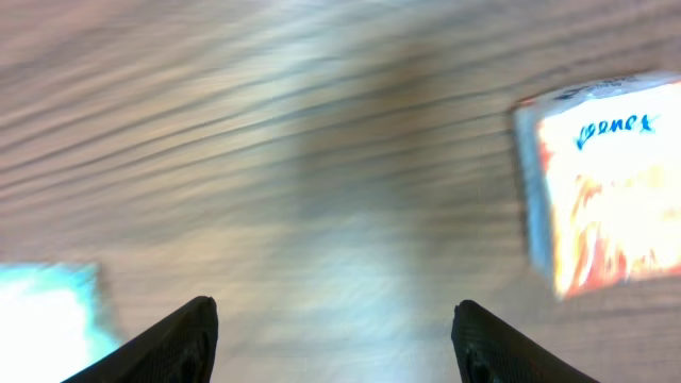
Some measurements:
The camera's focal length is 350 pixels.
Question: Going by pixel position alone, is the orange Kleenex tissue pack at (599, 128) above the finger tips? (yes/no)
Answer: Yes.

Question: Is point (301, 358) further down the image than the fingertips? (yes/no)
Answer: Yes.

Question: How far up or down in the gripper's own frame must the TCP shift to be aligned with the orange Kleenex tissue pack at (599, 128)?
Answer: In the end effector's frame, the vertical correction needed to align with the orange Kleenex tissue pack at (599, 128) is 3.9 cm up.

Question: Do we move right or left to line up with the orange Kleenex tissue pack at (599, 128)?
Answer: Compared with the jaws, the orange Kleenex tissue pack at (599, 128) is off to the right.

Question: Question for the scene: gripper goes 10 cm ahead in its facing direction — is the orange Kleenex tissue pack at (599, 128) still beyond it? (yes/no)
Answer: No.

